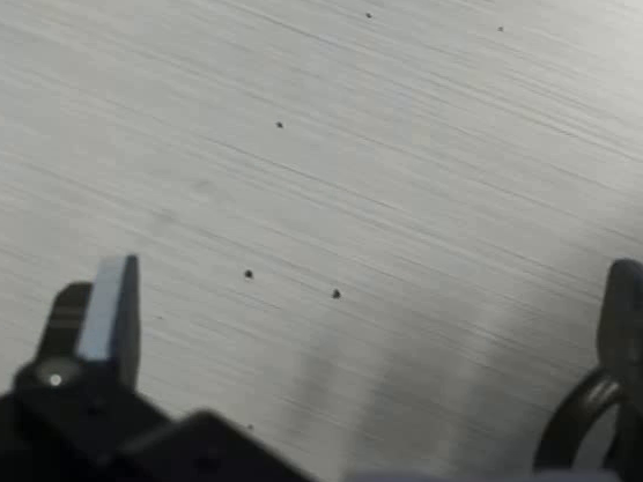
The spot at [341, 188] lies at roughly 0.38 m from the camera.
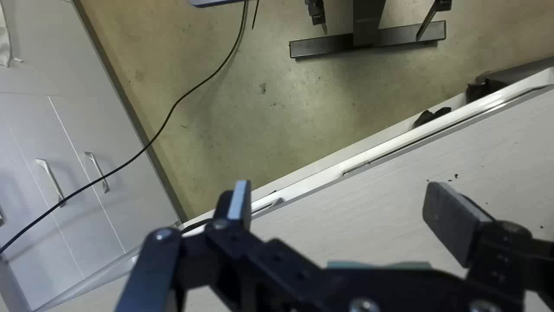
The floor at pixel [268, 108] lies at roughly 1.50 m from the camera.
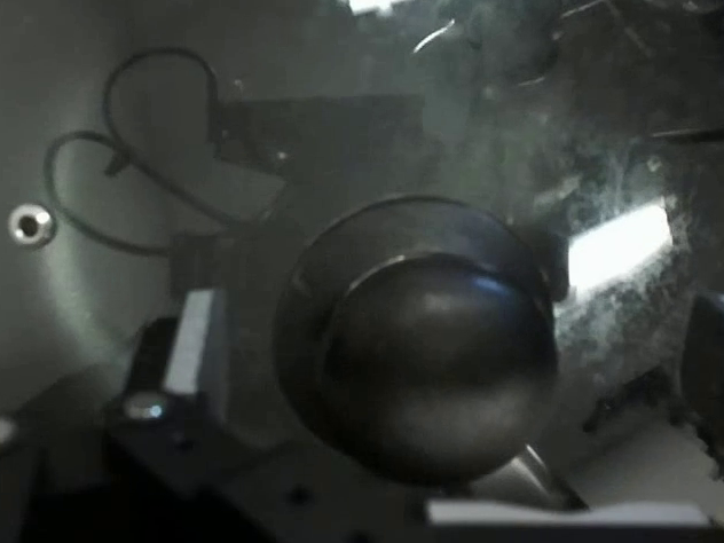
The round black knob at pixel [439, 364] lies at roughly 0.15 m from the camera.
